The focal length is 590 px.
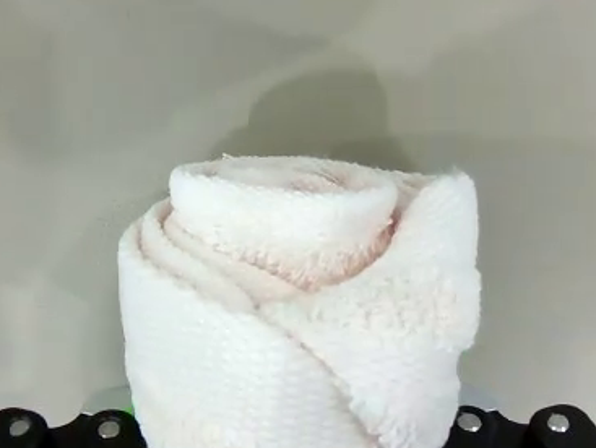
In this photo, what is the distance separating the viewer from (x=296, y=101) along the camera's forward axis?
0.143m

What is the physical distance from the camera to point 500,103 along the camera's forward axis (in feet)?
0.459

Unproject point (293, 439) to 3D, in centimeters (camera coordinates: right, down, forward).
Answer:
(-0.1, 3.2, 8.3)

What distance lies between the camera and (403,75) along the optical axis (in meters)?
0.140

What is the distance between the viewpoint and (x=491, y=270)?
151mm

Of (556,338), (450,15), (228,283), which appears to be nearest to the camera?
(228,283)

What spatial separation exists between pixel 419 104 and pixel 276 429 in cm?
9.0

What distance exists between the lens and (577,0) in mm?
131

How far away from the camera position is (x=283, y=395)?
82 millimetres

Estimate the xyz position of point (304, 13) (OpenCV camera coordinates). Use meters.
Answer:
(0.002, -0.051, 0.137)

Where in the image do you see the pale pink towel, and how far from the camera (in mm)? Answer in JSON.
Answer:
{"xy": [302, 318], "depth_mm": 84}

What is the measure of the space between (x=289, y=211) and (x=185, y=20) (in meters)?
0.073

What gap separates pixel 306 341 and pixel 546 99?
0.096 metres

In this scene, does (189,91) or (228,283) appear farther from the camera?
(189,91)

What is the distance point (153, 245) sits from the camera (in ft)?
0.316

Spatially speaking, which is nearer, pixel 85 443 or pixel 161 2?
pixel 85 443

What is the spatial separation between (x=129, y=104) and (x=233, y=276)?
7.4cm

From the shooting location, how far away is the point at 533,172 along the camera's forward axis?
144mm
